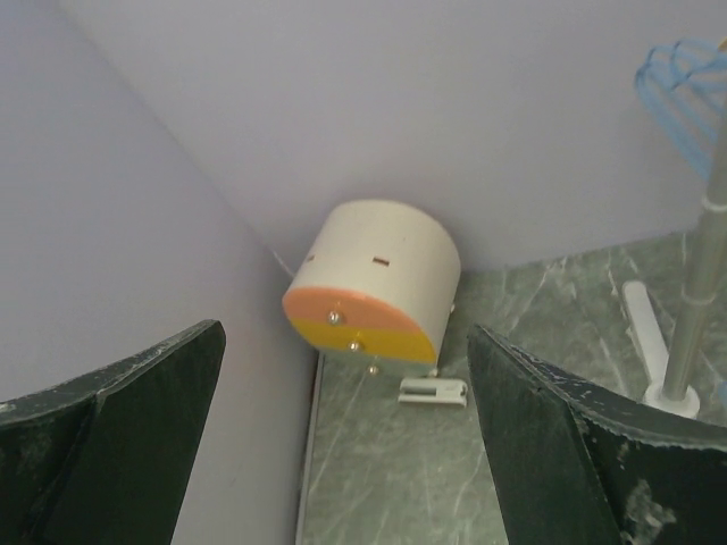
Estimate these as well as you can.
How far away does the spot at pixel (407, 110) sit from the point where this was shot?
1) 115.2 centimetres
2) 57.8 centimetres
2) 57.8 centimetres
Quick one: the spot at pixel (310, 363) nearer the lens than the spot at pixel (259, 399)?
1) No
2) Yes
1) No
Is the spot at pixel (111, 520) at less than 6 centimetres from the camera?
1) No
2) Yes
1) No
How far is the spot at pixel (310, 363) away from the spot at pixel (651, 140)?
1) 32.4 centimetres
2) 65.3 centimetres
2) 65.3 centimetres
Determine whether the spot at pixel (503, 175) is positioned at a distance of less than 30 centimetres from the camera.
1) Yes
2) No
2) No
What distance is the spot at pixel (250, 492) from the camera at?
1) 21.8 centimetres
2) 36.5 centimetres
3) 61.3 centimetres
3) 61.3 centimetres
